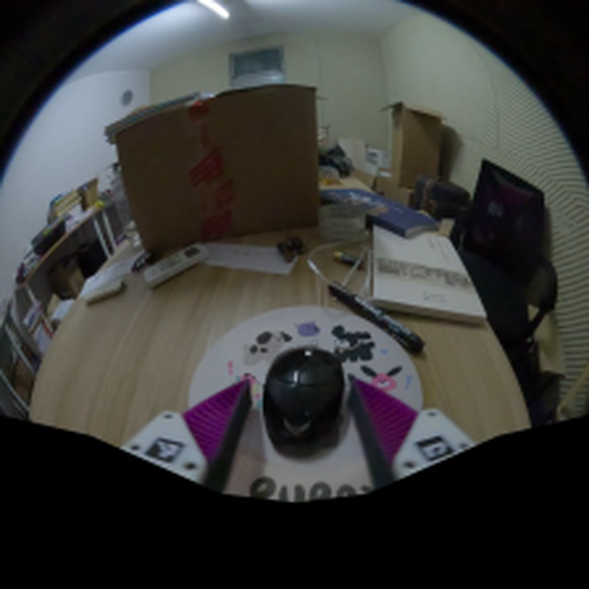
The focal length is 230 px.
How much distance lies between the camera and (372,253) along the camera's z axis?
1.249 ft

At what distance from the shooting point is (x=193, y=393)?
0.203 m

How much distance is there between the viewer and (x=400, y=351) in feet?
0.748

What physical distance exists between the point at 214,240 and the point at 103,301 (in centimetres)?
28.1

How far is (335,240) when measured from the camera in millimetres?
429

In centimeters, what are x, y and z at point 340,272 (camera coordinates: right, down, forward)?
(7.1, -3.4, 35.4)

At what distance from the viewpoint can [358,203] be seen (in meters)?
0.517

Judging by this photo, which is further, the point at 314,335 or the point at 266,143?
the point at 266,143

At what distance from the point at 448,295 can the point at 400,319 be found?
0.086 m

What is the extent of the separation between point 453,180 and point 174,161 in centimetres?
212.8

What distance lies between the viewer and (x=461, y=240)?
0.929 m

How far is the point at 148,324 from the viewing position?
0.938ft

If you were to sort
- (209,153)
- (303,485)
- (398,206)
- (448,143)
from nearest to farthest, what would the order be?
(303,485), (209,153), (398,206), (448,143)

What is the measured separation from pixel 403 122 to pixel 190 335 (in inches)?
82.23

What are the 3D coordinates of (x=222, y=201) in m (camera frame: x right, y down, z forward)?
(-0.145, -0.186, 0.419)

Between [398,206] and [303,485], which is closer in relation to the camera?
[303,485]

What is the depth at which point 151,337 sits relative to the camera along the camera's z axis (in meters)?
0.266

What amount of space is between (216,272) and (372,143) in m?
3.732

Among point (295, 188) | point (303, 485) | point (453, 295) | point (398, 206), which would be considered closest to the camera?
point (303, 485)

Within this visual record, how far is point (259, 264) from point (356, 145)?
11.492ft

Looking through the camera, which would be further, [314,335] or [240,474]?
[314,335]

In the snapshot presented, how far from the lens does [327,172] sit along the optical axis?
32.17 inches

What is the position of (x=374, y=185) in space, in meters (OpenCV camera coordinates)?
(0.942, -1.282, 2.389)
